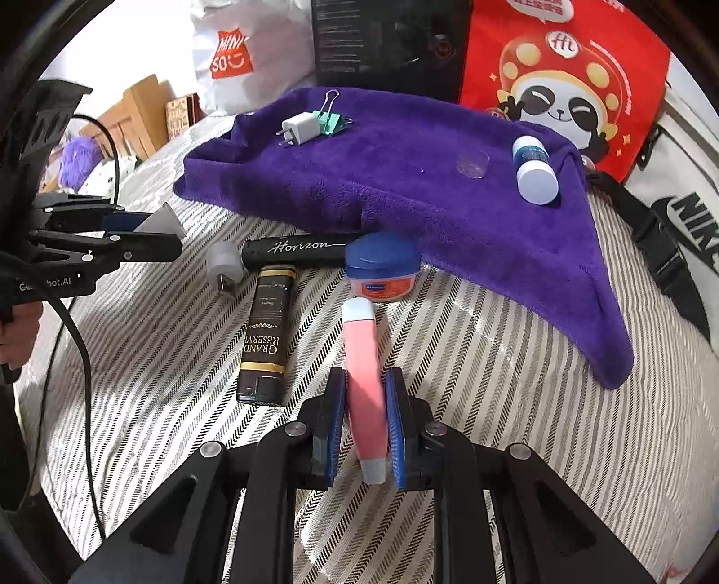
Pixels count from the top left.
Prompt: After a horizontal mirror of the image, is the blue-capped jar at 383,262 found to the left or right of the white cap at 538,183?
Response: Right.

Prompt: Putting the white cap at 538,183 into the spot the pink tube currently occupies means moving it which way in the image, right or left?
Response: Left.

